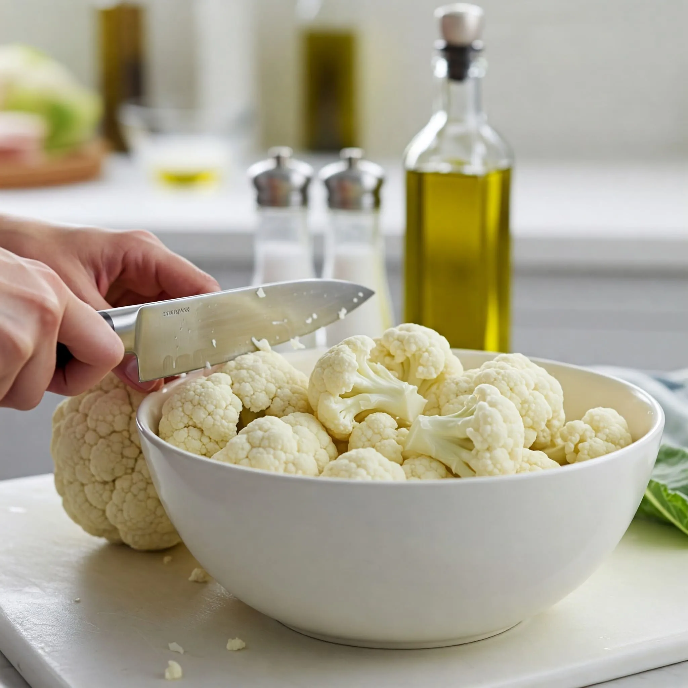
Seen from the camera, the chef's knife seen at [227, 323] lies at a depth of 78.9 centimeters.
The pepper grinder seen at [356, 241] is at a depth of 98.7 centimeters.
The camera sees the blurred bottle in background seen at [459, 202] at a depth of 97.3 centimeters.
The camera sees the salt shaker seen at [283, 223] at a depth of 98.7 centimeters.
